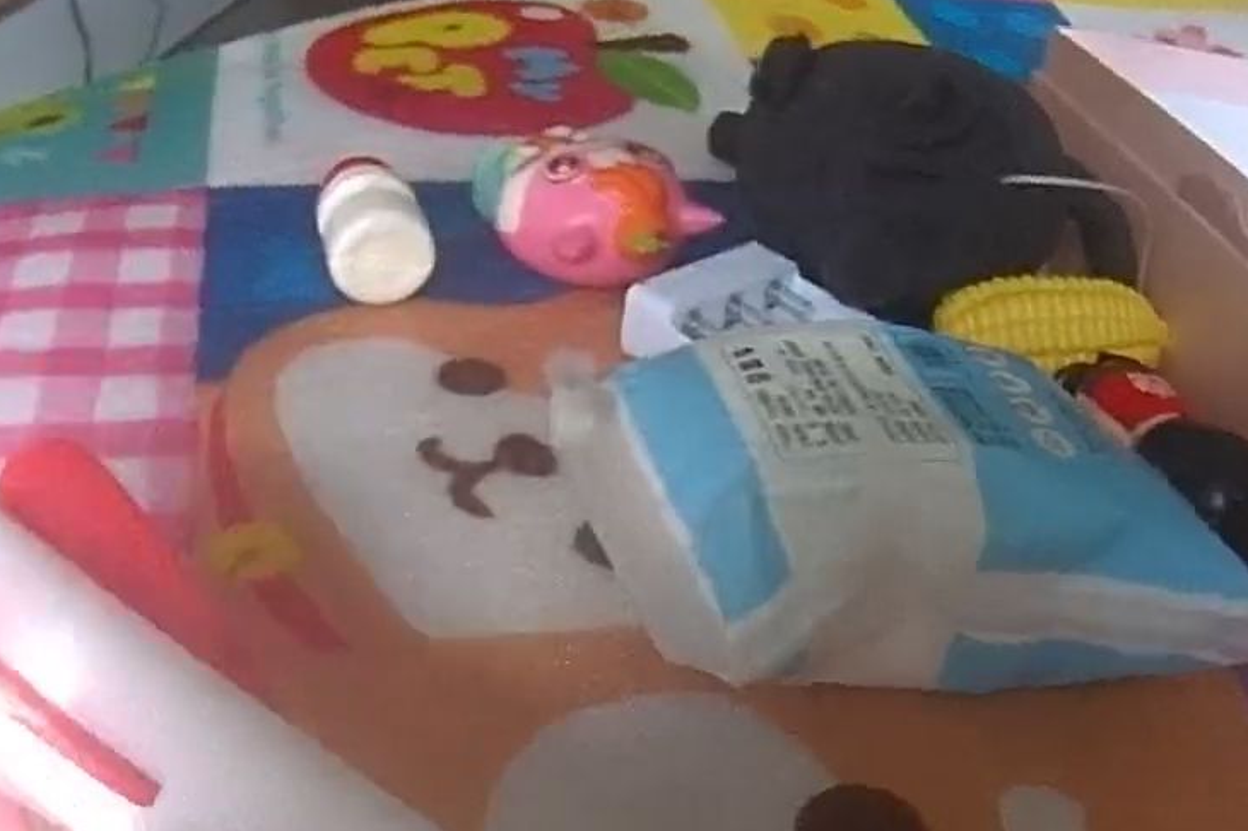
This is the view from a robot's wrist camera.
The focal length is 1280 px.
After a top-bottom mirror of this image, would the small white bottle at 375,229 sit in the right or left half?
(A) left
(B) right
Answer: (A) left
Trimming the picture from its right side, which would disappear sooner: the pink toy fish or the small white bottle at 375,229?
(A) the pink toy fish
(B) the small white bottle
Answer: (A) the pink toy fish
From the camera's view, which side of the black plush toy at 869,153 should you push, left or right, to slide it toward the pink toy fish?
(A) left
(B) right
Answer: (B) right
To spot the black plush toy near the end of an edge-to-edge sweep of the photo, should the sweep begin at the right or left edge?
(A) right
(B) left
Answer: (B) left
